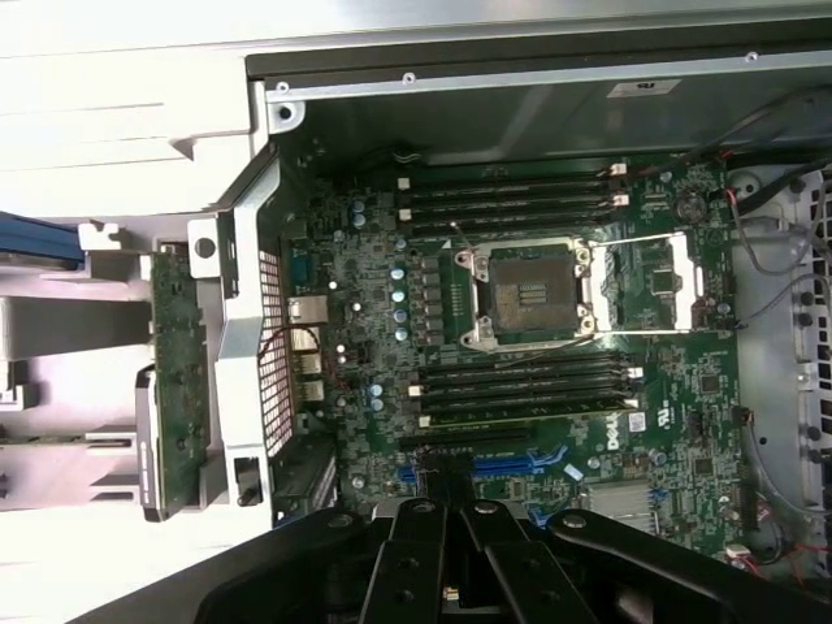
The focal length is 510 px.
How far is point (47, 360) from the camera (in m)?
0.36
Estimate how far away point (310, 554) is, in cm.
9.4
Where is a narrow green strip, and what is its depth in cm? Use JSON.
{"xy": [178, 377], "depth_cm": 30.6}
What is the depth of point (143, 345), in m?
0.36
